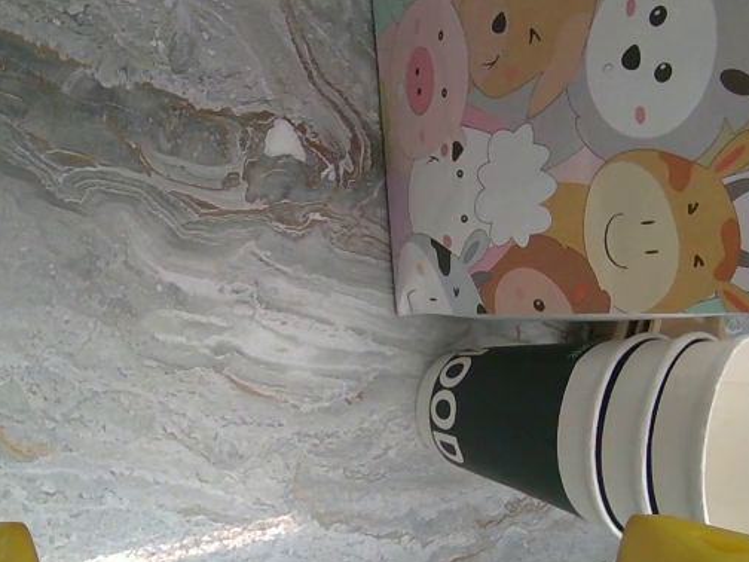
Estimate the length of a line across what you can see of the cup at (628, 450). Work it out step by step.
True span ≈ 7.1 cm
Edges: (606, 513), (669, 339)
Span in the image = √((669 − 606)² + (513 − 339)²) = 185 px
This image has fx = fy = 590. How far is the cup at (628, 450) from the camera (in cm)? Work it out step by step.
Distance = focal length × true span ÷ span in the image = 590 × 7.1 ÷ 185 = 22.6 cm
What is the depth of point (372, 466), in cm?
30.0
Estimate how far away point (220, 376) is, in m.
0.252
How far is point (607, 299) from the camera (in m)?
0.206
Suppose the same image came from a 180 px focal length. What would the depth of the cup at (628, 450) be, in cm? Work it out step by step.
Distance = focal length × true span ÷ span in the image = 180 × 7.1 ÷ 185 = 6.9 cm
